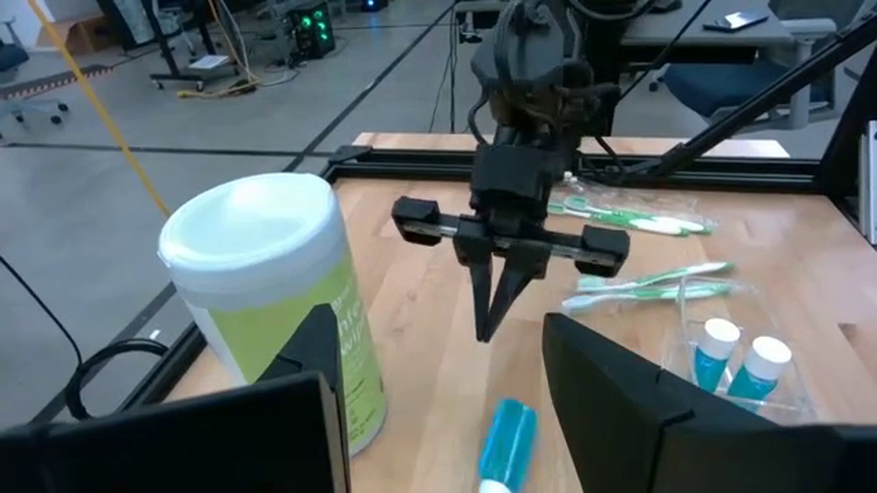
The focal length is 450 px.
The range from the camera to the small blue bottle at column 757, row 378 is 304 mm.
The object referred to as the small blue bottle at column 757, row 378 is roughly 46 mm long.
